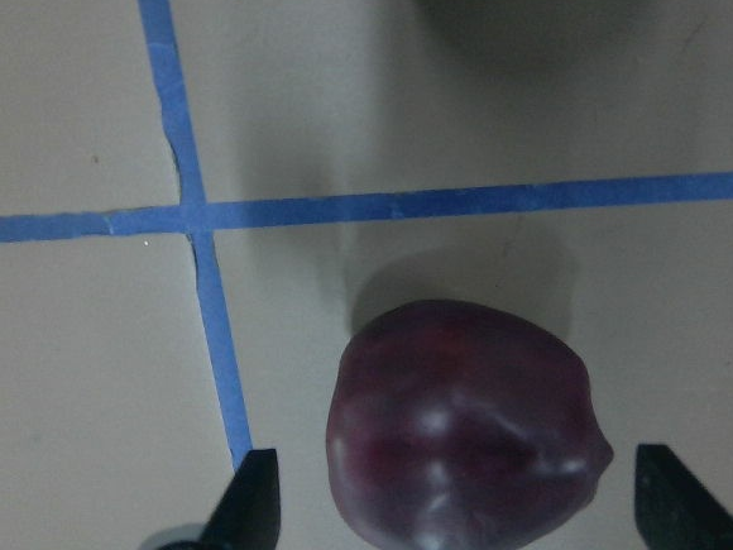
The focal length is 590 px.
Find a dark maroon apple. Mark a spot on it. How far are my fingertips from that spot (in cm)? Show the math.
Where the fingertips would meet: pixel (453, 459), depth: about 16.0 cm
Dark maroon apple: pixel (468, 443), depth: about 16.4 cm
Forward = object depth - fingertip depth = 16.4 - 16.0 = 0.4 cm
Right of the fingertips: about 0.4 cm
Down from the fingertips: about -0.3 cm
Straight-line distance = sqrt(forward^2 + right^2 + down^2) = sqrt(0.4^2 + 0.4^2 + (-0.3)^2) = 0.6 cm
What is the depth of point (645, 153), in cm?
20.0
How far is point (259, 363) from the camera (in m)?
0.23
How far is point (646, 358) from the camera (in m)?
0.23
